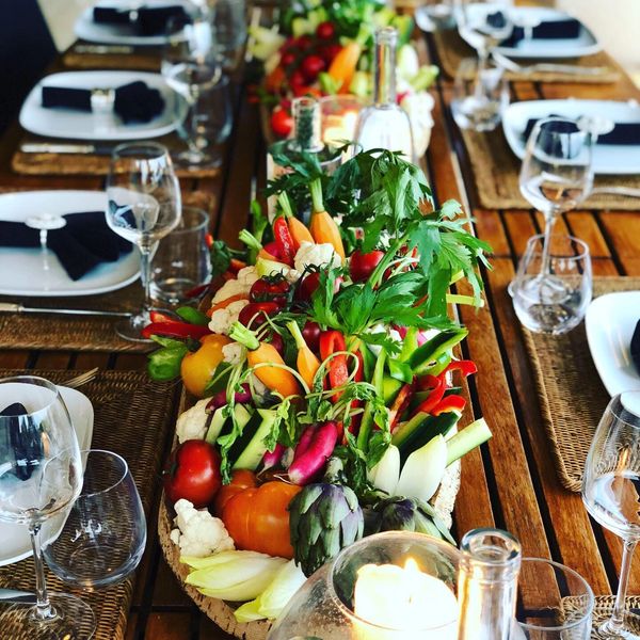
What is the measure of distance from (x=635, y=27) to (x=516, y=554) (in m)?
3.48

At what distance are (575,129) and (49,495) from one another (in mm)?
972

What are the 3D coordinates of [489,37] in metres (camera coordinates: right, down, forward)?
(0.38, -0.63, 2.18)

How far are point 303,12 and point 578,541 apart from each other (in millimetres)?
1564

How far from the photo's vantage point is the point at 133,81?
2129mm

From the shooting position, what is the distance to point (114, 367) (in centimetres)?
130

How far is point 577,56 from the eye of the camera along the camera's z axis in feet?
7.73

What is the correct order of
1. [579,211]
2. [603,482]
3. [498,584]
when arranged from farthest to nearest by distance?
[579,211] > [603,482] > [498,584]

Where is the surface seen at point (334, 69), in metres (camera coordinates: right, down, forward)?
(0.03, -0.50, 1.98)

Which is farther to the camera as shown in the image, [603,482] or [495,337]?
[495,337]

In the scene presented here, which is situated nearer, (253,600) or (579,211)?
(253,600)

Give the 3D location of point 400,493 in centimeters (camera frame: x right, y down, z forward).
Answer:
(8, 17, 94)

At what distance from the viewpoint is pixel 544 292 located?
142cm

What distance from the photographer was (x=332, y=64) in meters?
1.99

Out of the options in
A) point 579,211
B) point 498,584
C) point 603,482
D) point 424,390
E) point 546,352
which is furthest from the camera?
point 579,211

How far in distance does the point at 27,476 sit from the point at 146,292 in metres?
0.58

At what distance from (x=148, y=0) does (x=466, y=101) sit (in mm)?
1046

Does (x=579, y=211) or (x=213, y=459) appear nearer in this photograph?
(x=213, y=459)

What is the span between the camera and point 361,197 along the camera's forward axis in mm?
1157

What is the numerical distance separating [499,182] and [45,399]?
3.70 ft

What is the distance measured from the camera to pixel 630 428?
0.82 meters

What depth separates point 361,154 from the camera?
114cm

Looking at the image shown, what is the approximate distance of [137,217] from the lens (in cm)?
135
